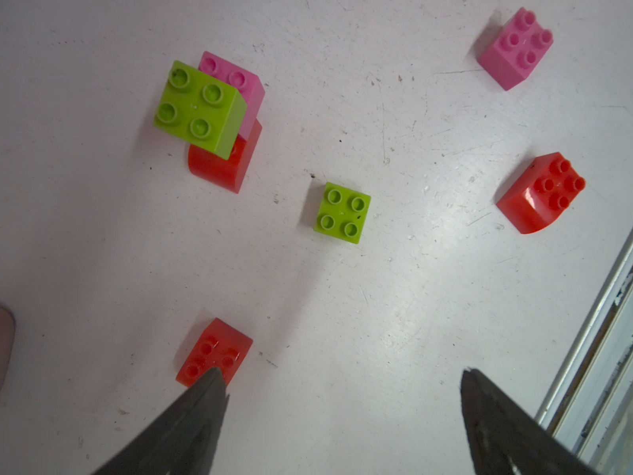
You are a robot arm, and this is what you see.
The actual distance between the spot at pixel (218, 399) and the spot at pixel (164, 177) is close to 14.9cm.
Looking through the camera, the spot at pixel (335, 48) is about 18.3cm away.
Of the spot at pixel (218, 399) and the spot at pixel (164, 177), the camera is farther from the spot at pixel (164, 177).
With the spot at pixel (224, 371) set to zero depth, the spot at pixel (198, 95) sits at -4.9cm.
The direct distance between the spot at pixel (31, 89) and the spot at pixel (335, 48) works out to 20.1cm.
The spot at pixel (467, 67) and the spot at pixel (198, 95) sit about 18.2cm from each other.
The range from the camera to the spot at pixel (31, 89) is 18.8cm.
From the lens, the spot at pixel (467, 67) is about 18.3cm away.
